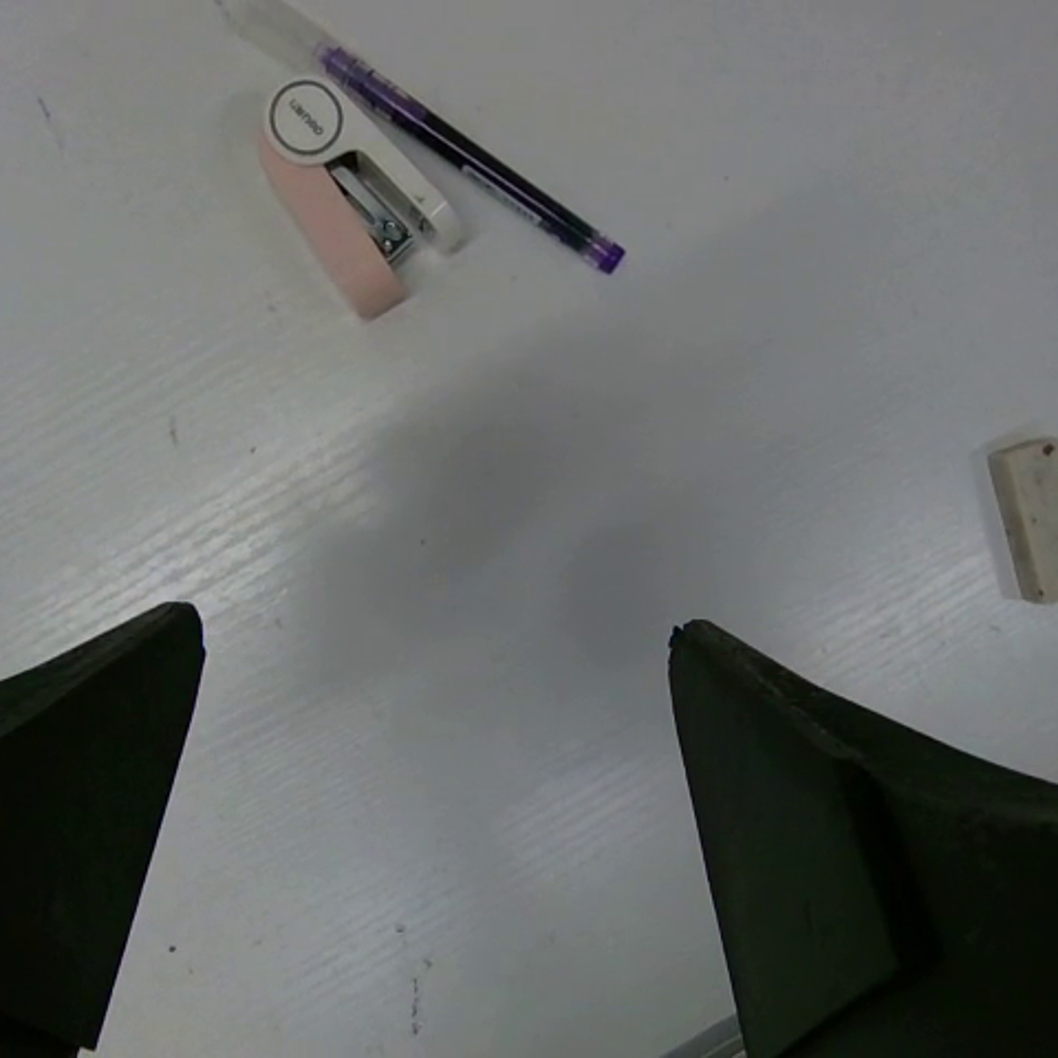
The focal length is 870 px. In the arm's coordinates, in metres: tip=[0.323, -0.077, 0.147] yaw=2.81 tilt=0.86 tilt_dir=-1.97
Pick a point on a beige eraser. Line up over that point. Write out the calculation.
Beige eraser: at (1030, 472)
Spot straight below the gripper: (418, 578)
Offset right in the image ≈ 0.205 m
Offset up in the image ≈ 0.037 m
Image right, in the arm's axes = (cos(yaw), sin(yaw)) = (cos(2.81), sin(2.81)) = (-0.946, 0.326)
Image up, in the arm's axes = (-sin(yaw), cos(yaw)) = (-0.326, -0.946)
Move = offset right × image right + offset up × image up = 0.205 × (-0.946, 0.326) + 0.037 × (-0.326, -0.946) = (-0.206, 0.032) m
New position = tip + move = (0.323, -0.077) + (-0.206, 0.032) = (0.117, -0.045) m
Length of the move = √((-0.206)² + 0.032²) = 0.208 m
Lined up already (within 0.02 m)? 0.208 ≥ 0.02, so no
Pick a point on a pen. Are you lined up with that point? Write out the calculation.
Pen: at (525, 199)
Spot straight below the gripper: (418, 578)
Offset right in the image ≈ 0.033 m
Offset up in the image ≈ 0.121 m
Image right, in the arm's axes = (cos(yaw), sin(yaw)) = (cos(2.81), sin(2.81)) = (-0.946, 0.326)
Image up, in the arm's axes = (-sin(yaw), cos(yaw)) = (-0.326, -0.946)
Move = offset right × image right + offset up × image up = 0.033 × (-0.946, 0.326) + 0.121 × (-0.326, -0.946) = (-0.071, -0.104) m
New position = tip + move = (0.323, -0.077) + (-0.071, -0.104) = (0.252, -0.181) m
Length of the move = √((-0.071)² + (-0.104)²) = 0.126 m
Lined up (within 0.02 m)? 0.126 ≥ 0.02, so no
